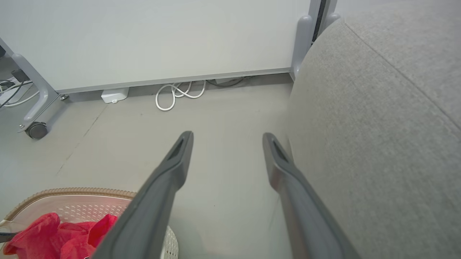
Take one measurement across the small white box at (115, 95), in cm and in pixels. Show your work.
Real size: about 10.0 cm
Edge pixels: (101, 97), (127, 94)
Size in the image = sqrt((127 - 101)^2 + (97 - 94)^2) = 26 px
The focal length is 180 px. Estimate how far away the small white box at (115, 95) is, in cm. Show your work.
Depth = focal length * real size / size in the image = 180 * 10.0 / 26 = 69.2 cm
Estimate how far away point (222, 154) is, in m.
0.501
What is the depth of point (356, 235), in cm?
14.5
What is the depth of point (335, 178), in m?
0.180
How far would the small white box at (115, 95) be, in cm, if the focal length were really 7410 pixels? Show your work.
Depth = focal length * real size / size in the image = 7410 * 10.0 / 26 = 2850.0 cm
